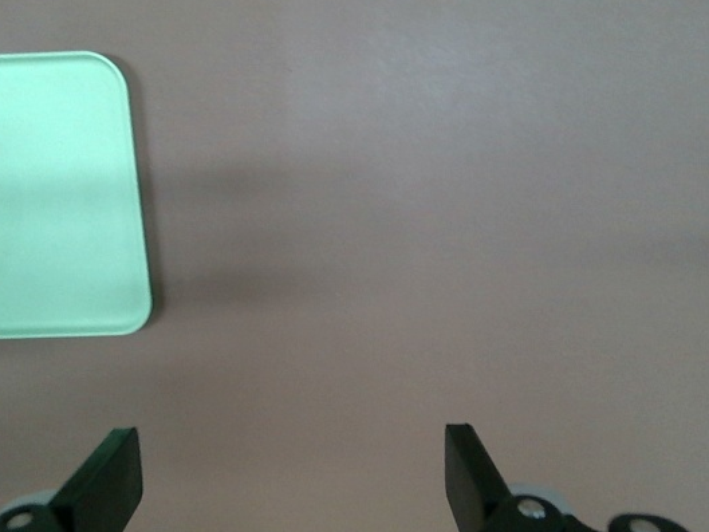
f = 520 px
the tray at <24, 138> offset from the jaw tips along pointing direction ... 32.9 centimetres
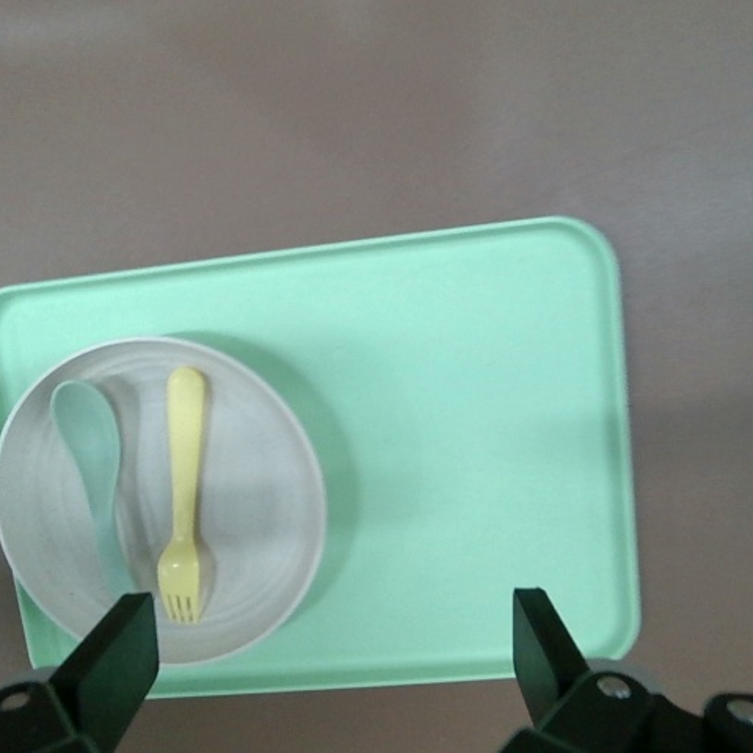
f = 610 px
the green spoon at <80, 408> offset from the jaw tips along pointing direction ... 18.7 centimetres
